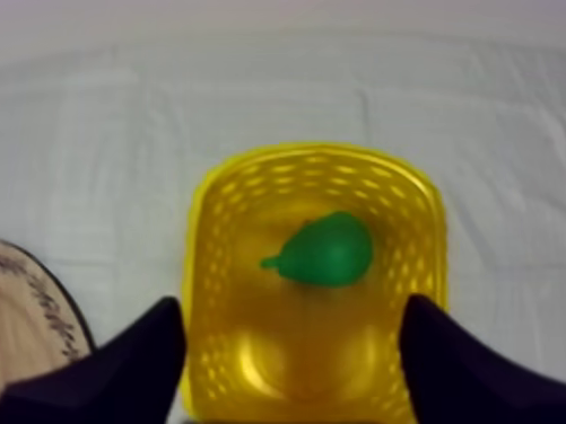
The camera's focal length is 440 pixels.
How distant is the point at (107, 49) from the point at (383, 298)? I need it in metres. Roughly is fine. 0.38 m
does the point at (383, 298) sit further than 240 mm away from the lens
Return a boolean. true
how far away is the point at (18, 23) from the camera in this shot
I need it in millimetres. 384 mm
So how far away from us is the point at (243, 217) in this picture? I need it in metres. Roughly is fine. 0.35 m
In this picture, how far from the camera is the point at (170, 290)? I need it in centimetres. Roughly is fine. 38 cm
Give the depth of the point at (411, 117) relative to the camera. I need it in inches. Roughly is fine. 16 in
